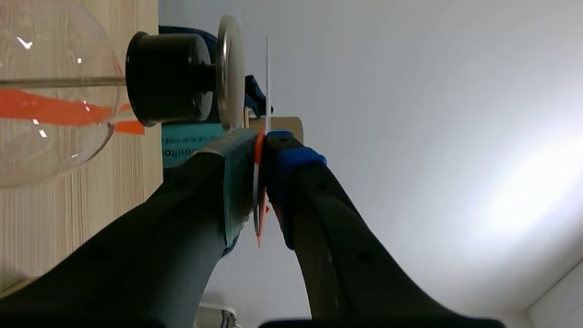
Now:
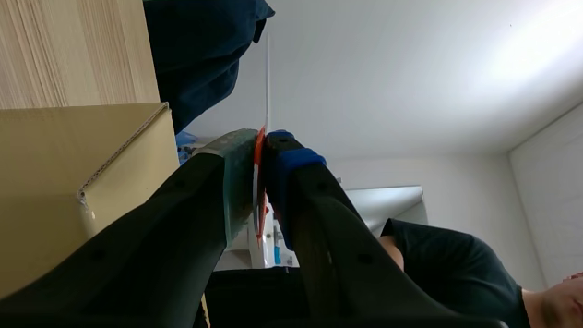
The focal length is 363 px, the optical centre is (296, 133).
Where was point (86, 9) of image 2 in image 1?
[118, 181]
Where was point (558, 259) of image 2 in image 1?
out of view
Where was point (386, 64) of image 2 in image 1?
[383, 216]
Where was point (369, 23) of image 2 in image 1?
[364, 179]
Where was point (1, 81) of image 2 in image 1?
[44, 250]
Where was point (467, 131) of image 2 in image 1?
[476, 285]
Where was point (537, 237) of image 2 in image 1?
out of view
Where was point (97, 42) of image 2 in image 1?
[122, 209]
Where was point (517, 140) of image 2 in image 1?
[532, 295]
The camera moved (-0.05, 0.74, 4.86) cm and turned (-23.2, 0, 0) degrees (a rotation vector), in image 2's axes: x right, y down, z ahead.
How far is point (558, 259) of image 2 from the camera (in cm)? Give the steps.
In image 1: out of view, so can't triangulate
Estimated depth ≈ 205.7 cm
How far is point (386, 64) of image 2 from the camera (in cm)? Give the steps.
In image 1: (383, 216)
Lens distortion: small
Without the rotation = (383, 216) rotated by (23.2, 0, 0) degrees = (382, 67)
Parallax in x = 382 - 386 = -4 px, too small to triangulate
Estimated depth ≈ 146.5 cm
